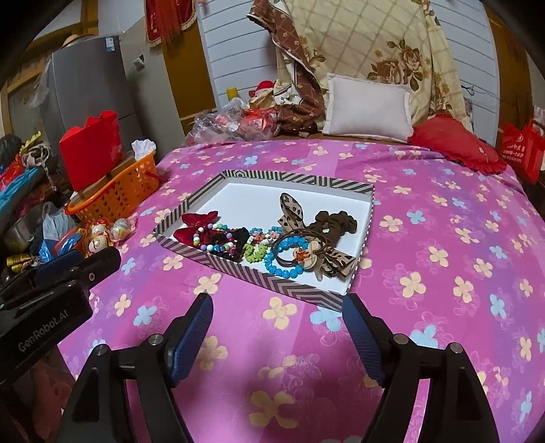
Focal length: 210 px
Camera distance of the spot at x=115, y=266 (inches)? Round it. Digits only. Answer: 5
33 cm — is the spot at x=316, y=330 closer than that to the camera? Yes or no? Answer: yes
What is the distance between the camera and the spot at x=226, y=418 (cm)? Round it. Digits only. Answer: 14
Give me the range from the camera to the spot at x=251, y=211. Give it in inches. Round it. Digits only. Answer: 15
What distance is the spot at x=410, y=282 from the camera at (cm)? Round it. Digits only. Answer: 22
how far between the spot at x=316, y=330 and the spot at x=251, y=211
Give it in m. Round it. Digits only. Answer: 0.24
